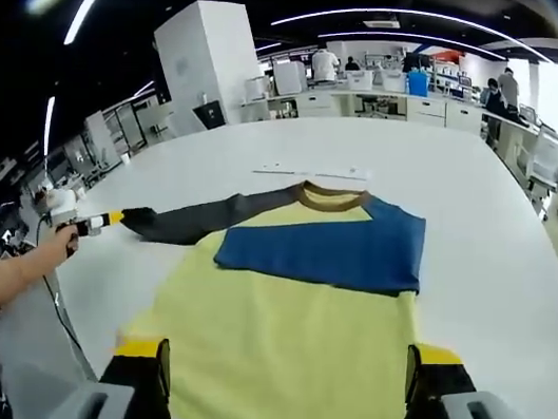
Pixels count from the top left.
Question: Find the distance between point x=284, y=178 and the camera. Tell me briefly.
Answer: The z-distance from the camera to point x=284, y=178 is 20.3 in.

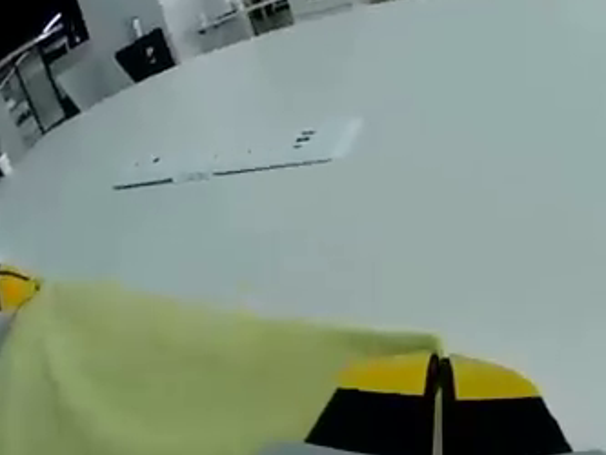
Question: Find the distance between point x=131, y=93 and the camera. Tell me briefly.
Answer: The z-distance from the camera to point x=131, y=93 is 40.0 in.

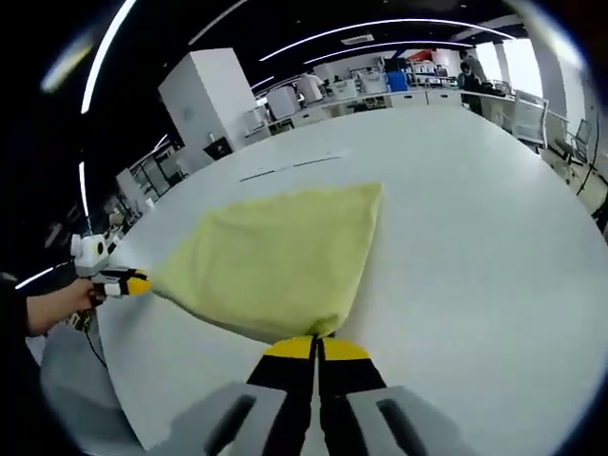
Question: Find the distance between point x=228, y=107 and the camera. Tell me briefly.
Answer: The z-distance from the camera to point x=228, y=107 is 85.7 in.

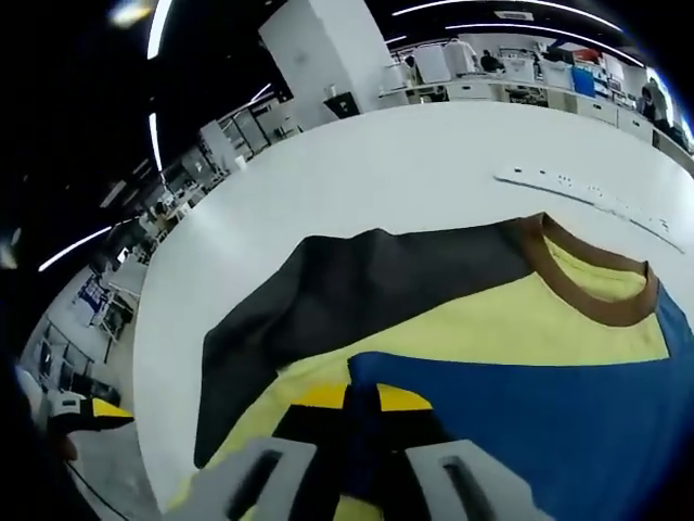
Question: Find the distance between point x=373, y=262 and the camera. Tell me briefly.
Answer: The z-distance from the camera to point x=373, y=262 is 7.1 in.

